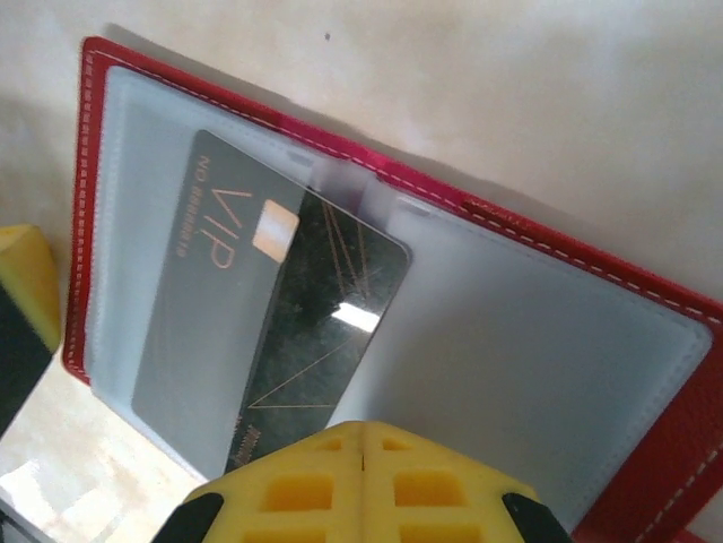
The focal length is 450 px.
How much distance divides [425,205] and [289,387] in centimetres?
5.3

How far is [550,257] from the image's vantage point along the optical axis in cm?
7.6

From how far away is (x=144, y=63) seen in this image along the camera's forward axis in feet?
0.347

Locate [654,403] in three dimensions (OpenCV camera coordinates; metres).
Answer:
(0.050, 0.021, 0.075)

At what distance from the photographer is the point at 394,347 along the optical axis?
0.299ft

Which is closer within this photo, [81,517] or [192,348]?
[192,348]

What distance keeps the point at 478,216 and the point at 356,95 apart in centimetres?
3.5

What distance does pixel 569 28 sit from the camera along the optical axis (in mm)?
71

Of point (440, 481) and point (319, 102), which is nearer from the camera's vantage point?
point (440, 481)

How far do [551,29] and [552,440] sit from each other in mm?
72

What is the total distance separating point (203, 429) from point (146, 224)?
0.185 feet

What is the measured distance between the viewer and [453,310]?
3.34 inches

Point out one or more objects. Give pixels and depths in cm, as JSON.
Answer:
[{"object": "pale marbled table", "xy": [508, 91], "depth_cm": 7.7}, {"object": "open card holder", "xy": [690, 441], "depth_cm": 7.5}, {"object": "black credit card", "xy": [259, 328], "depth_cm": 10.3}]

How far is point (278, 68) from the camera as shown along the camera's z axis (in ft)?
0.309

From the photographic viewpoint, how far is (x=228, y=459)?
0.118 meters

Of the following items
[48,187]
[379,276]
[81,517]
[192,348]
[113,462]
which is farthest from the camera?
[81,517]

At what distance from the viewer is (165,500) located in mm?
152

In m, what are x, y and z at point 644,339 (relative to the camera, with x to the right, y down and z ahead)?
(0.047, 0.011, 0.073)
